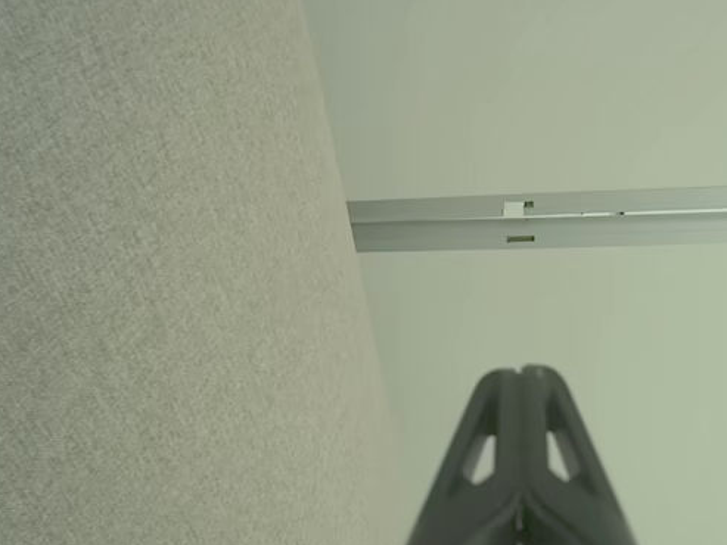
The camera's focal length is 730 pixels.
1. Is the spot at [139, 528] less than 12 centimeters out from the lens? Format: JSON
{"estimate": false}
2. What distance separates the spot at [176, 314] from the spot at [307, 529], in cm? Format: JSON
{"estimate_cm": 18.0}
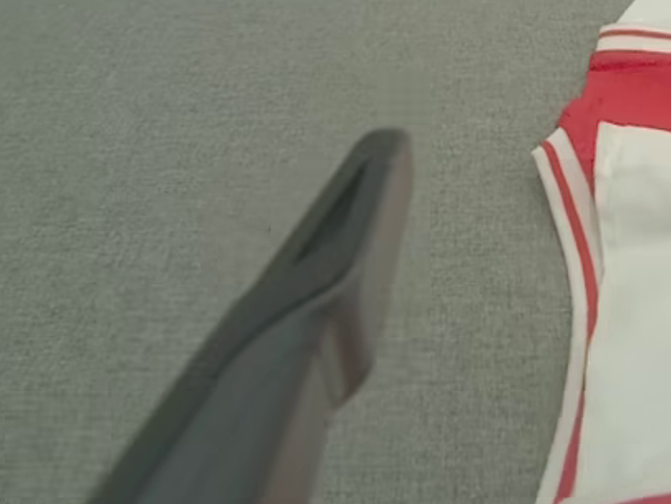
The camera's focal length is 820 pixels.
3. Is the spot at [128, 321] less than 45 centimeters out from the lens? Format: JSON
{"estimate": true}
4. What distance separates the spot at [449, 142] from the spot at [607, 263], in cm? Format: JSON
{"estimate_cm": 8.3}
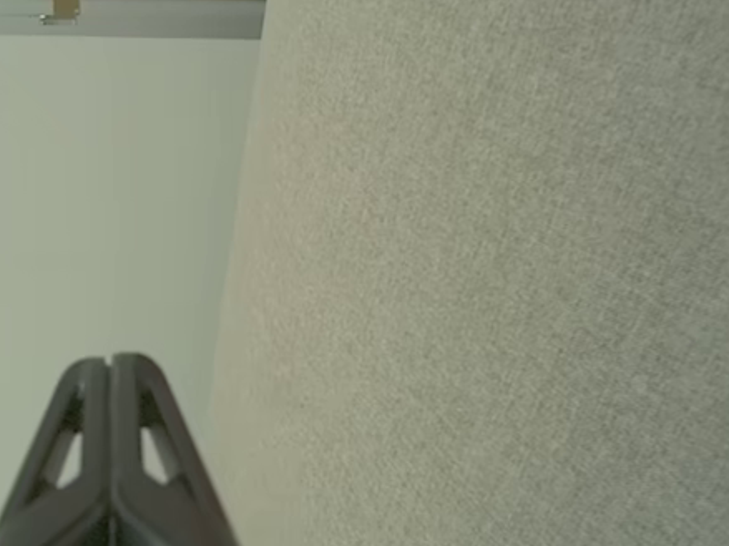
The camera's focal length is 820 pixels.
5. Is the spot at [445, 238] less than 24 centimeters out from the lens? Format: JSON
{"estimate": false}
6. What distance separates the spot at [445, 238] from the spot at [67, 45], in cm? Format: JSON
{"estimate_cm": 61.3}
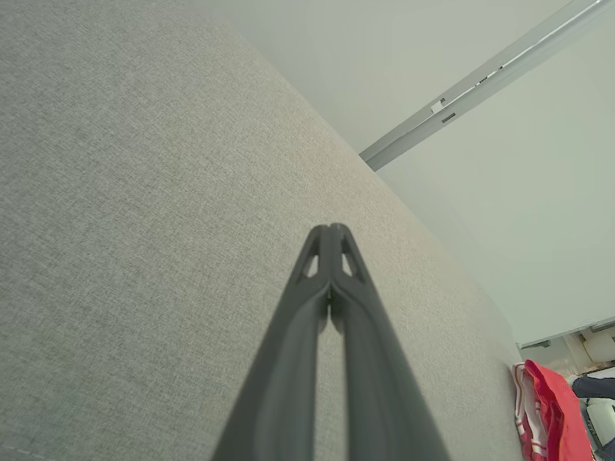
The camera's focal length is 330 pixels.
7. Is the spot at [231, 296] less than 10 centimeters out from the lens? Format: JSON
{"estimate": false}
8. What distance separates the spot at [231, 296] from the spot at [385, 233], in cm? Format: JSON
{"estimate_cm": 26.3}
